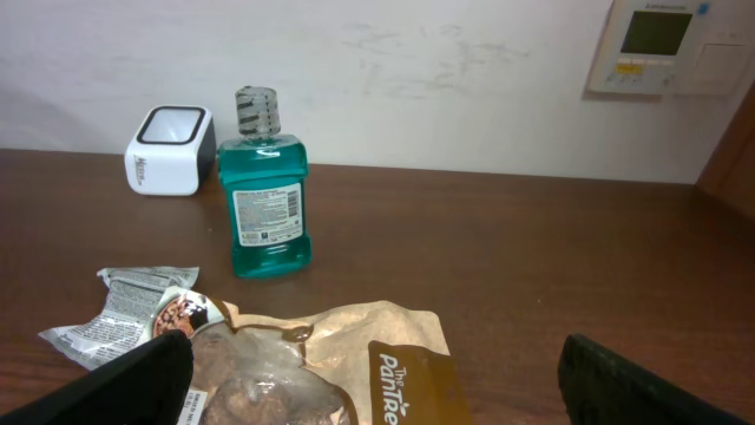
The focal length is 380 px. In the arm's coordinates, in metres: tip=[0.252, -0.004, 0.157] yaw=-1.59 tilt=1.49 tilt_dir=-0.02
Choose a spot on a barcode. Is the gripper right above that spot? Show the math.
Barcode: pixel (291, 194)
Where the gripper would land: below the picture
Gap right in the picture ≈ -0.073 m
Gap up in the picture ≈ 0.242 m
Picture right, in the arm's axes = (cos(yaw), sin(yaw)) = (cos(-1.59), sin(-1.59)) = (-0.019, -1.000)
Picture up, in the arm's axes = (-sin(yaw), cos(yaw)) = (1.000, -0.019)
Move = gap right × picture right + gap up × picture up = -0.073 × (-0.019, -1.000) + 0.242 × (1.000, -0.019) = (0.243, 0.068) m
Goal = tip + move = (0.252, -0.004) + (0.243, 0.068) = (0.495, 0.064) m
Distance to move = √(0.243² + 0.068²) = 0.252 m
Lined up (within 0.02 m)? 0.252 ≥ 0.02, so no
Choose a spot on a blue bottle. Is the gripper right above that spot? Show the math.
Blue bottle: pixel (263, 169)
Where the gripper would land: below the picture
Gap right in the picture ≈ -0.092 m
Gap up in the picture ≈ 0.229 m
Picture right, in the arm's axes = (cos(yaw), sin(yaw)) = (cos(-1.59), sin(-1.59)) = (-0.019, -1.000)
Picture up, in the arm's axes = (-sin(yaw), cos(yaw)) = (1.000, -0.019)
Move = gap right × picture right + gap up × picture up = -0.092 × (-0.019, -1.000) + 0.229 × (1.000, -0.019) = (0.231, 0.088) m
Goal = tip + move = (0.252, -0.004) + (0.231, 0.088) = (0.483, 0.084) m
Distance to move = √(0.231² + 0.088²) = 0.247 m
Lined up (within 0.02 m)? 0.247 ≥ 0.02, so no
